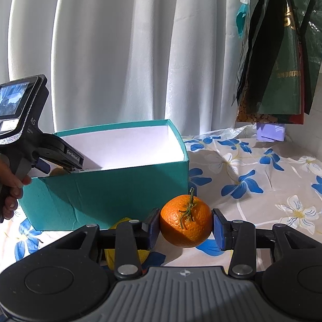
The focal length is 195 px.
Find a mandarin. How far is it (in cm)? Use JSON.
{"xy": [186, 220], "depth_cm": 11.6}
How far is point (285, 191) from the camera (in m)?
0.368
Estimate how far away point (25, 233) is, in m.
0.244
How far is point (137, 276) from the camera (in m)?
0.055
